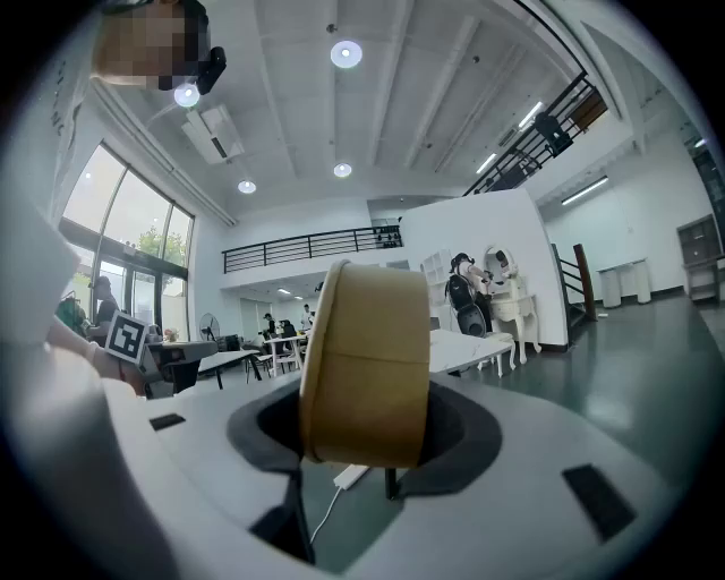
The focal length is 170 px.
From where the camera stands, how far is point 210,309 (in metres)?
3.780

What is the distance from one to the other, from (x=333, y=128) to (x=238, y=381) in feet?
20.291

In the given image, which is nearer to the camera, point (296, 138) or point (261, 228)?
point (296, 138)

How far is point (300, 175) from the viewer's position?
501.9 centimetres

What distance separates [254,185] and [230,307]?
3801mm

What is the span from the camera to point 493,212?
1.950 metres

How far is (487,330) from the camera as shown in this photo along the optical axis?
5.914 feet

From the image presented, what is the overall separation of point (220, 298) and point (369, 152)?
666.7cm

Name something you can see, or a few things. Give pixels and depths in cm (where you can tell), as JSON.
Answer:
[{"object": "table", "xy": [469, 349], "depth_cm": 60.5}, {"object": "container", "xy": [368, 364]}]

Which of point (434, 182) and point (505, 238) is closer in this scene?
point (505, 238)

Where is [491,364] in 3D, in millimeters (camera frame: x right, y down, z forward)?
(1607, 962, 1744)

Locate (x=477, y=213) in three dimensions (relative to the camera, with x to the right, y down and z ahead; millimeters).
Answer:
(1768, -1136, 2231)

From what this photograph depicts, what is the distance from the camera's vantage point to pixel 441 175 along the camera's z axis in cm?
576.0

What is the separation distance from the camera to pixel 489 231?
2089mm

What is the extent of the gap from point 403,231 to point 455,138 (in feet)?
12.243

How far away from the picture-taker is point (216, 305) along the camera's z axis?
161.02 inches

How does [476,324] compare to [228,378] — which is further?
[228,378]

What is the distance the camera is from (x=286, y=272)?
15.178 feet
